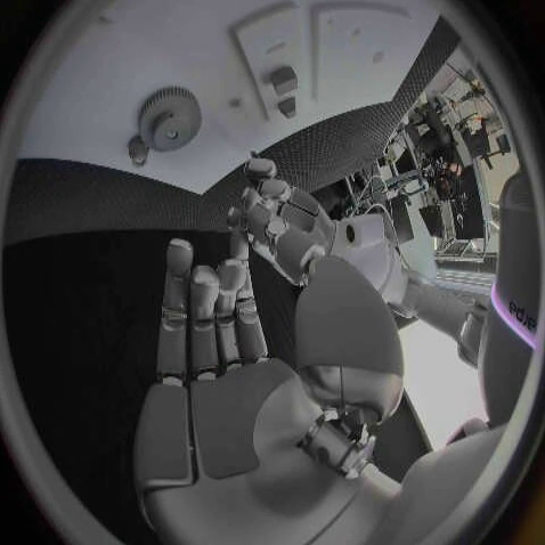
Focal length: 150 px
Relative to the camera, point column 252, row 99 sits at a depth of 12.5 centimeters.
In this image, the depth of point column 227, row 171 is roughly 24.1 centimeters.
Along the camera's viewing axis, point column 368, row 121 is 21.6 centimeters out.
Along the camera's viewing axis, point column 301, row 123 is 19.2 centimeters out.
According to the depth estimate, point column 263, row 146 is 21.7 centimeters from the camera.
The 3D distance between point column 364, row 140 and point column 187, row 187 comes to 41.0 centimeters.
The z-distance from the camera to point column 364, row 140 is 29.1 centimeters.
